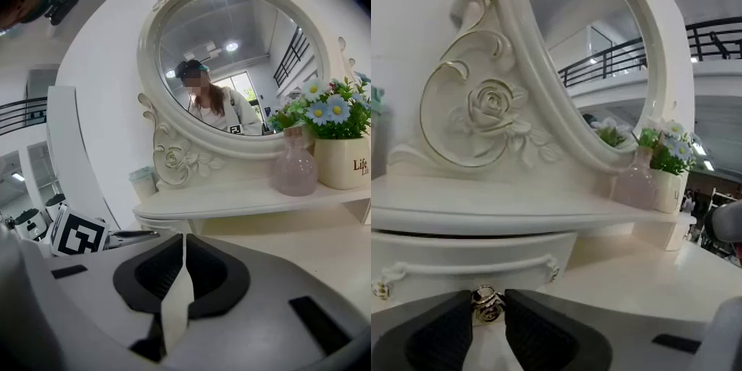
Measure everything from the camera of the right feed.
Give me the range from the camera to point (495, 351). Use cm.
Point (495, 351) appears at a camera distance of 8.3 cm.

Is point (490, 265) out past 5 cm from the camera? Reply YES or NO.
YES

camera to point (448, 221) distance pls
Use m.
Point (448, 221) has a depth from the camera of 0.073 m.

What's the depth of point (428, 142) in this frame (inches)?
Looking through the camera, point (428, 142) is about 6.0 in away.

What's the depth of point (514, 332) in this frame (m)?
Along the camera's viewing axis, point (514, 332) is 0.076 m out.

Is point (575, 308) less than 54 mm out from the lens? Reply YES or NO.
NO

